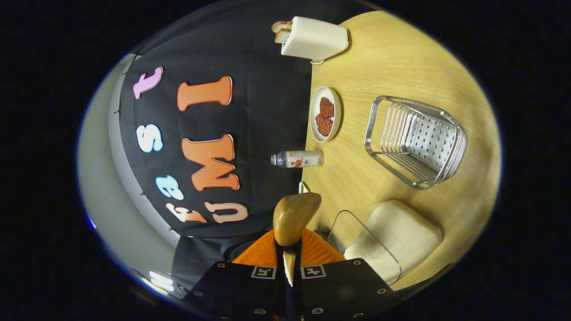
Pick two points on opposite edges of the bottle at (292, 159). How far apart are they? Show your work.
Real span ≈ 18.8 cm
Endpoints: (270, 159), (323, 159)
Span in the image = 323 - 270 = 53 px
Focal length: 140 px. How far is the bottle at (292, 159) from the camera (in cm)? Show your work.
Depth = focal length * real span / span in the image = 140 * 18.8 / 53 = 49.7 cm
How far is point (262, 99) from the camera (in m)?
0.60
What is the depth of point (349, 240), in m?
0.33
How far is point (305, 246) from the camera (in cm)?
9.7
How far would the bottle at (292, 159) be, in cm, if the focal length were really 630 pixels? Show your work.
Depth = focal length * real span / span in the image = 630 * 18.8 / 53 = 223.5 cm
